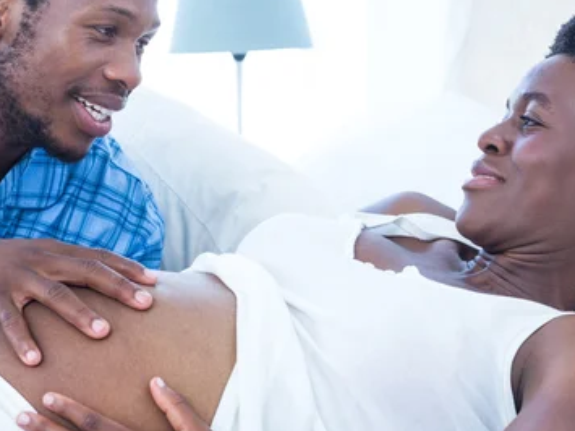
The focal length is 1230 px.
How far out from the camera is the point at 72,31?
1.76m

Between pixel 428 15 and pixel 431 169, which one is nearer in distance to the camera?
pixel 431 169

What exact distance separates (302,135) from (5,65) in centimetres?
246

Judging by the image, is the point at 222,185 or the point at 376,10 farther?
the point at 376,10

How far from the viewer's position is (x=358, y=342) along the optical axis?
139 centimetres

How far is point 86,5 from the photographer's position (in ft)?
5.76

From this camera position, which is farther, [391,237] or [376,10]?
[376,10]

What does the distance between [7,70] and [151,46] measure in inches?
92.5

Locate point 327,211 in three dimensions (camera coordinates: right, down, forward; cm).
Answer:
(7, -1, 201)

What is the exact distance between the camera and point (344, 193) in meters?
2.22

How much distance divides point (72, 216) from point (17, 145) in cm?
14

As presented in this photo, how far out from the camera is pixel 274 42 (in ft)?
10.3

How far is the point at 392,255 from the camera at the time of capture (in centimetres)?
163

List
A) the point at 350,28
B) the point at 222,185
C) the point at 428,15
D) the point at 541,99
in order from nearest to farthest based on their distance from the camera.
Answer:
the point at 541,99, the point at 222,185, the point at 428,15, the point at 350,28

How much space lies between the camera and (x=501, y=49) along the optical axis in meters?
2.33

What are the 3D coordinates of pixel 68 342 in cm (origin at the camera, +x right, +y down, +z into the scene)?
(-24, 14, 138)

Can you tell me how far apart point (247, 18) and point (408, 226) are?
149 centimetres

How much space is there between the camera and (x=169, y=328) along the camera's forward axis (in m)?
1.40

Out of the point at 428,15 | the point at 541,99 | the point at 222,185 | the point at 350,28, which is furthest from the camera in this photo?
the point at 350,28

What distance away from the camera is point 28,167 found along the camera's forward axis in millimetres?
1879

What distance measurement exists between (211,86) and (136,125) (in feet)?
6.58

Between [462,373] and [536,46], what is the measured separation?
3.15 feet

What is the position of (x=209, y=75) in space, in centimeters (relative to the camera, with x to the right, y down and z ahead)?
(-26, -48, 417)
